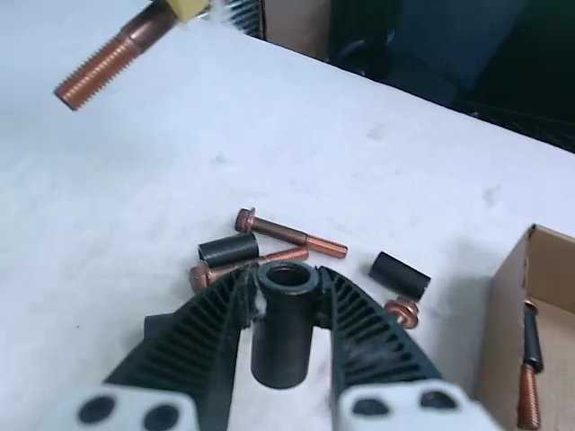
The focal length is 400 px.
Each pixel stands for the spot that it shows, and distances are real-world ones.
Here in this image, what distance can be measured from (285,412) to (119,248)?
141 millimetres

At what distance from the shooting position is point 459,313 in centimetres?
25.7

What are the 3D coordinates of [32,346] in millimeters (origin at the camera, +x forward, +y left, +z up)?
(203, 132, -65)

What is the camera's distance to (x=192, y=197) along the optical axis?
0.971 feet

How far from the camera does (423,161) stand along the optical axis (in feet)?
1.230

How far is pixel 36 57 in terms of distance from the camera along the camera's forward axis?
1.333 ft

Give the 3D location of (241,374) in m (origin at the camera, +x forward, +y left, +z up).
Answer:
(0.209, 0.028, -0.082)

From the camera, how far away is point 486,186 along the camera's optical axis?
361 millimetres

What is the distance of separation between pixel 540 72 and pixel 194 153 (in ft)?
1.625

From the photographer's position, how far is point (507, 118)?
2.065 ft

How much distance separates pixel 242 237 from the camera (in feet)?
0.822

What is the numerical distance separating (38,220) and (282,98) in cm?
25.3

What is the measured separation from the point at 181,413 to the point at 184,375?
0.048 ft

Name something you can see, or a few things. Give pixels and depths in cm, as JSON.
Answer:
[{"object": "black cylindrical sleeve", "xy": [285, 328], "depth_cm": 12.2}]

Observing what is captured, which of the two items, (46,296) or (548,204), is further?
(548,204)

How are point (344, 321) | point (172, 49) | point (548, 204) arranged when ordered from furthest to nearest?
1. point (172, 49)
2. point (548, 204)
3. point (344, 321)

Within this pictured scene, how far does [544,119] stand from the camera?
618 millimetres

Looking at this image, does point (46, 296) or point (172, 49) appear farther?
point (172, 49)
